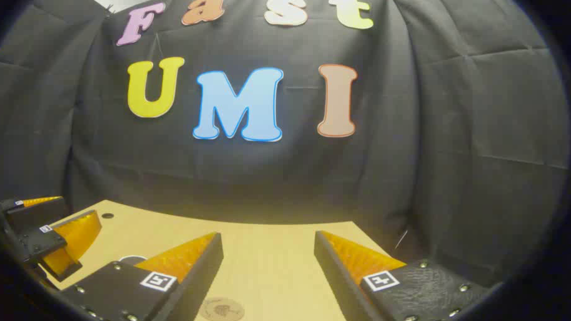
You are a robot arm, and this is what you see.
farther from camera: the surface at (272,237) or the surface at (120,199)? -> Of the surface at (272,237) and the surface at (120,199), the camera is farther from the surface at (120,199).
distance camera the surface at (185,162)
In millimeters, please. -> The surface at (185,162) appears at a camera distance of 730 mm.
What distance separates the surface at (263,15) from the camera, in millimeters? -> From the lens, the surface at (263,15) is about 662 mm away.
Where along the depth axis is the surface at (390,245), counting from the camera, in millimeters? -> Judging by eye, the surface at (390,245) is 727 mm from the camera.
Find the depth of the surface at (255,158). In millimeters, please. -> The camera sees the surface at (255,158) at a depth of 718 mm.
Tell me how far into the scene the surface at (420,98) sits, measured from the camera. In millimeters, please. -> From the viewpoint of this photo, the surface at (420,98) is 633 mm away.
Kindly provide the distance between the surface at (420,98) and the surface at (185,162). In millimeters, please. -> A straight line from the surface at (420,98) to the surface at (185,162) would be 991 mm long.
